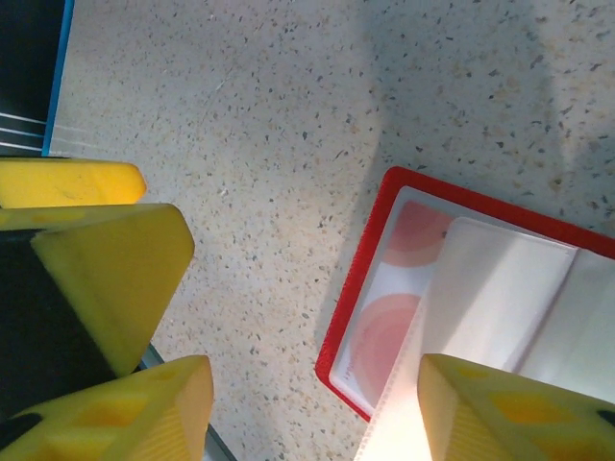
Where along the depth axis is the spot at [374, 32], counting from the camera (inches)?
Close to 6.6 in.
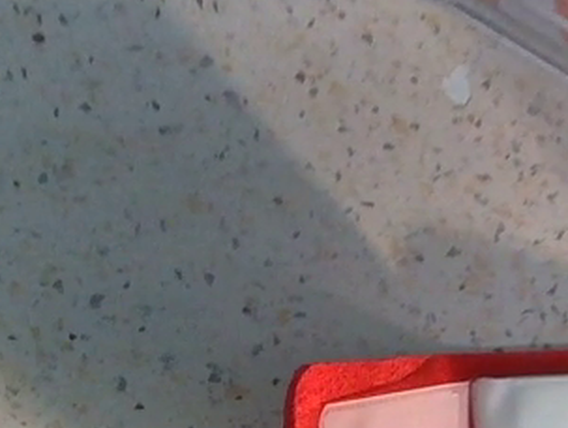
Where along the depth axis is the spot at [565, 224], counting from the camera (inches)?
Close to 7.2 in.
